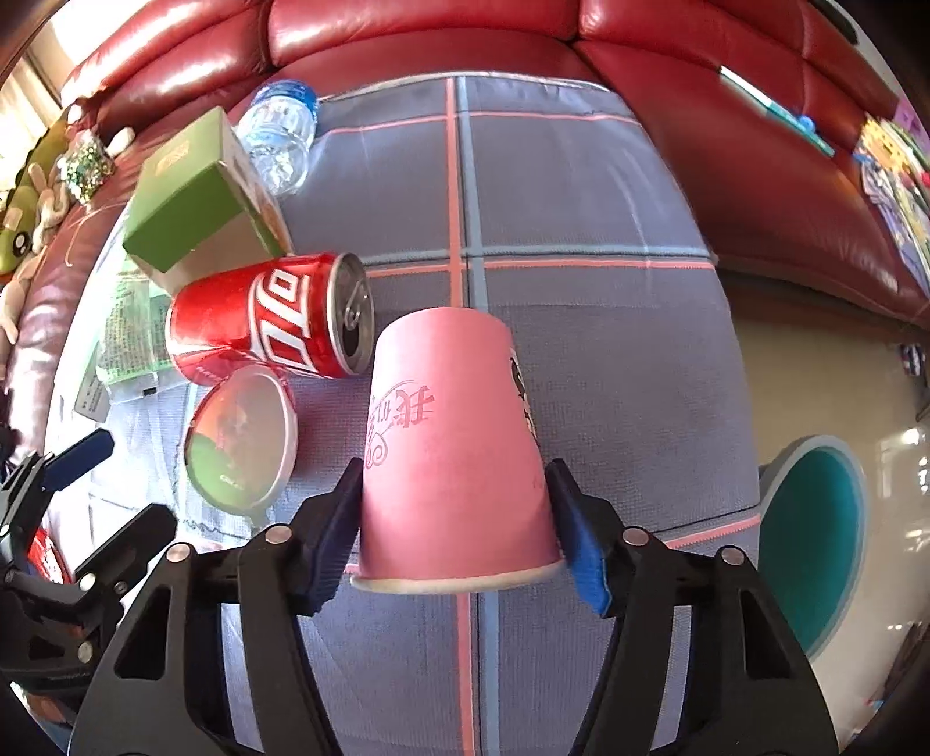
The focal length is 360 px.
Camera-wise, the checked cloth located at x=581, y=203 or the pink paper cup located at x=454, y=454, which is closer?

The pink paper cup

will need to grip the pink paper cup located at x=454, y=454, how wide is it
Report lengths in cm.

5.1 centimetres

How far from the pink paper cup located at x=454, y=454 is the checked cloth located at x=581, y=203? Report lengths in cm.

17.9 centimetres

